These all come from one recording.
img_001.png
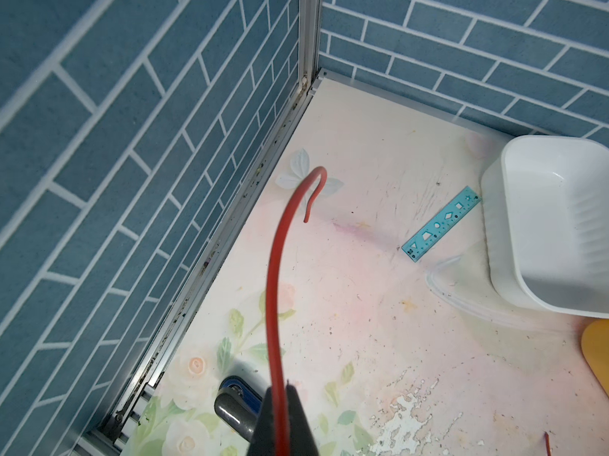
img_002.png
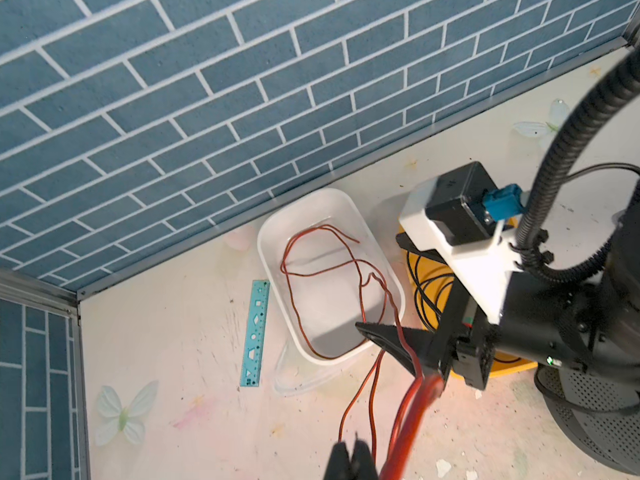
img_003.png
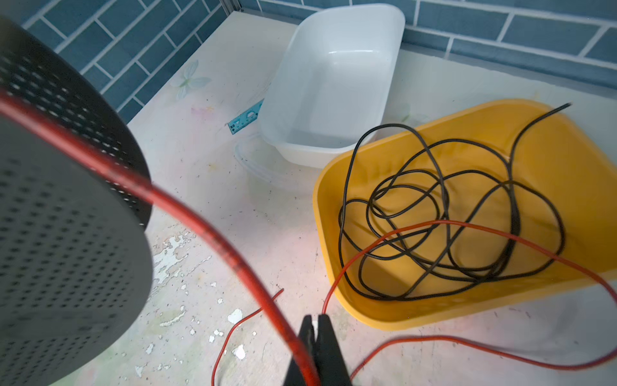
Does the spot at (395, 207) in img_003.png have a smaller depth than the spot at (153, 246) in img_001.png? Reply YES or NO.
YES.
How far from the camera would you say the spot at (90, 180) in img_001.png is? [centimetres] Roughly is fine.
21
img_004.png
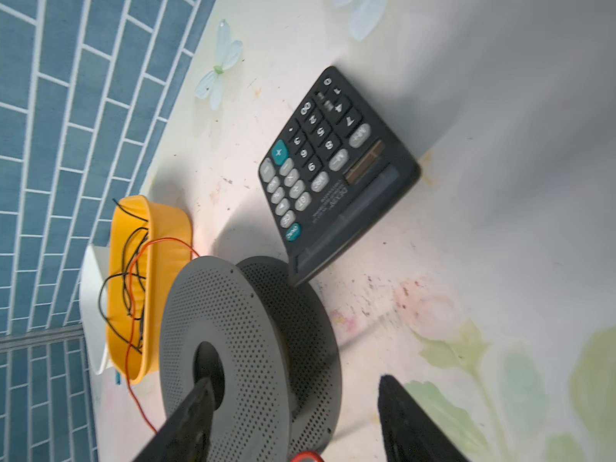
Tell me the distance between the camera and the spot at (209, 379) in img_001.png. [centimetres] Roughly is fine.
35
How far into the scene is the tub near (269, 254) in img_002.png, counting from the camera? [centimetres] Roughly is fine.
57
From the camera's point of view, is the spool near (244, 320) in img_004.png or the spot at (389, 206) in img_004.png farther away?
spool near (244, 320) in img_004.png
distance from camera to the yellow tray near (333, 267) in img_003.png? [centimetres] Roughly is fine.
20
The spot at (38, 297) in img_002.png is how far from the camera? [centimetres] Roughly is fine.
63
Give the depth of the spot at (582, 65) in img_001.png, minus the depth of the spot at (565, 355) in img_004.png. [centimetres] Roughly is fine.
28
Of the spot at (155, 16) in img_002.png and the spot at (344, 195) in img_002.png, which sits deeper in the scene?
spot at (344, 195) in img_002.png
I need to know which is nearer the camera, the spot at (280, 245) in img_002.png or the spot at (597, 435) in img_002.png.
spot at (597, 435) in img_002.png
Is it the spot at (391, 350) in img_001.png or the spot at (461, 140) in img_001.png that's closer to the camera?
spot at (391, 350) in img_001.png
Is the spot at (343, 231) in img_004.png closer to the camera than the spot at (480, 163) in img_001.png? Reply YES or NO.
YES.
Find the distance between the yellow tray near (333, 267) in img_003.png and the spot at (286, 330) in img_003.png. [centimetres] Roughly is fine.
15
